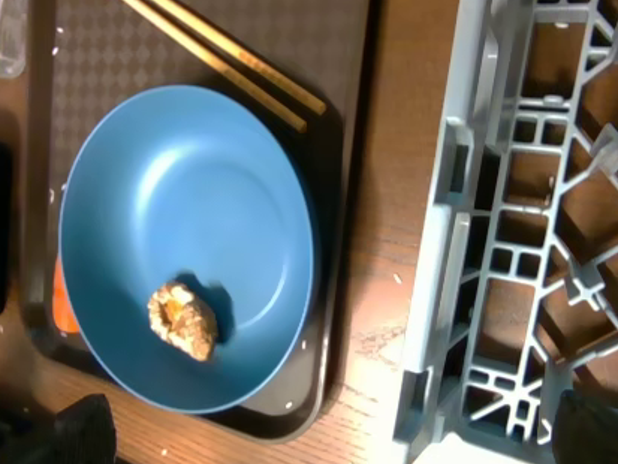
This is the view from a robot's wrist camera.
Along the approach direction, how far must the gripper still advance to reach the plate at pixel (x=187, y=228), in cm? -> about 25.3 centimeters
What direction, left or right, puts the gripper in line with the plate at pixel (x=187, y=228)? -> left
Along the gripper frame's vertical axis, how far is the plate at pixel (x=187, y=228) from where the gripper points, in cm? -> 5.6 centimeters down
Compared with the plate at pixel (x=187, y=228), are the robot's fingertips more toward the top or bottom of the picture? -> bottom
